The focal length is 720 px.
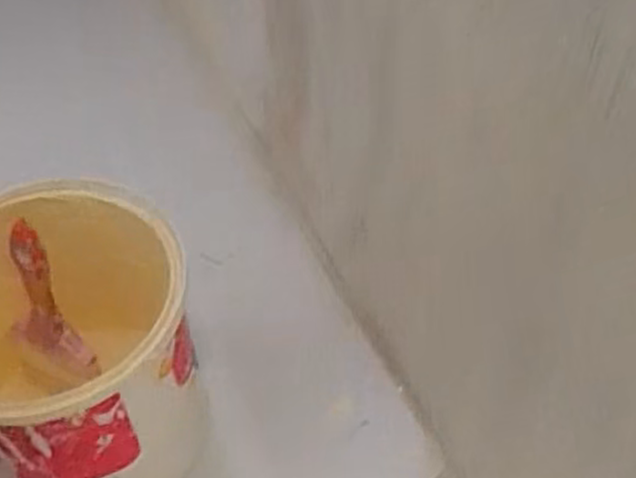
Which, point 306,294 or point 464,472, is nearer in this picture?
point 464,472

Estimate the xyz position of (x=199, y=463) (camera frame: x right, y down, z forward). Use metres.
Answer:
(-0.096, 0.182, 0.579)

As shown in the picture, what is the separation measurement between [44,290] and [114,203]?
76mm

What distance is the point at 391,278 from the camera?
0.608 m

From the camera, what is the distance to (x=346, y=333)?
2.081 ft

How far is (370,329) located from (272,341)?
3.56 inches

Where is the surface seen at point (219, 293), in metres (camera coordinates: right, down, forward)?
(-0.091, 0.050, 0.667)

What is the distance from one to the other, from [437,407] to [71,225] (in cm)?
32.1

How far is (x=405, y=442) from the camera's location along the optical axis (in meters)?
0.588

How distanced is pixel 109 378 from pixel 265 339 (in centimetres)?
24.1

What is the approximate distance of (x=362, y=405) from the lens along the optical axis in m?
0.613

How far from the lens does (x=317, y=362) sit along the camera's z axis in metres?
0.638

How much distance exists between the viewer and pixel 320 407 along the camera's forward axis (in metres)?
0.621

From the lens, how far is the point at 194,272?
0.677m

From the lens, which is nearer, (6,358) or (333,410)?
(6,358)

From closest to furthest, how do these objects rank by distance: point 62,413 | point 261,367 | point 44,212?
point 62,413
point 44,212
point 261,367

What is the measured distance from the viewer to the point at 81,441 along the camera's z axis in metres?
0.448

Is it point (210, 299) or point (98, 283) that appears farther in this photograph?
point (210, 299)

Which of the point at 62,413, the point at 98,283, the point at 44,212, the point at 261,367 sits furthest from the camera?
the point at 261,367

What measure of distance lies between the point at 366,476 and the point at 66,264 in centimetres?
29.1

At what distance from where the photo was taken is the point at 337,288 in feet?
2.086

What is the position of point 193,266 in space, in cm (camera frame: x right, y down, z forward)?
(-11.6, 2.6, 68.0)

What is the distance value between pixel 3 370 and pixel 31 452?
0.119 m
